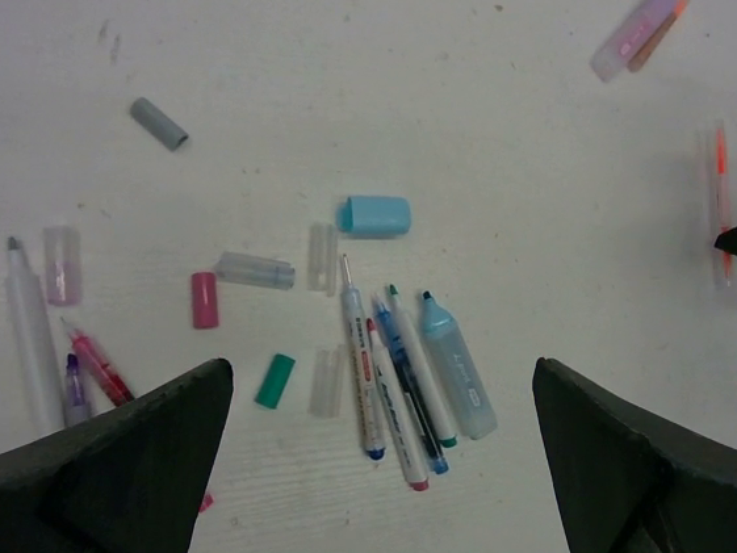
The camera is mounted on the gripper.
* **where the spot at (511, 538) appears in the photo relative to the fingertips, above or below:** below
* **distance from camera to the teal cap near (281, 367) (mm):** 294
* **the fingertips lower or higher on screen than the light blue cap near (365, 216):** lower
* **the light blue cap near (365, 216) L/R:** left
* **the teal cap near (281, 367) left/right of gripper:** left
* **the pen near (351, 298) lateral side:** left
